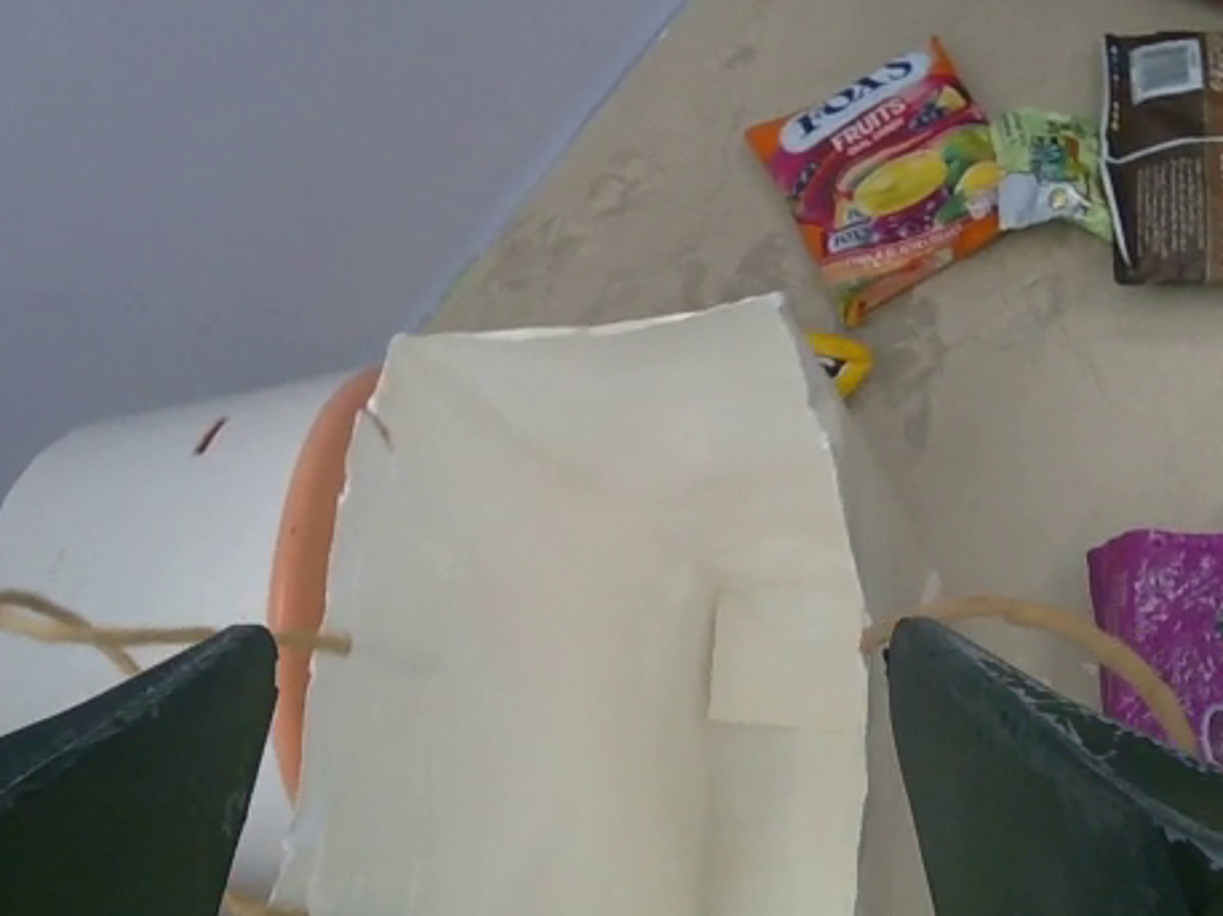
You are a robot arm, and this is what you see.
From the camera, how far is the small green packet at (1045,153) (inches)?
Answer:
Approximately 21.9in.
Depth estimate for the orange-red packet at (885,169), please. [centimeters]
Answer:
I'd estimate 59.3cm.
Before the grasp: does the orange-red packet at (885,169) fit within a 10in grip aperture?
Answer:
yes
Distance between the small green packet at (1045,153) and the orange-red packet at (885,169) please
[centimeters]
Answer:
About 8.6cm.
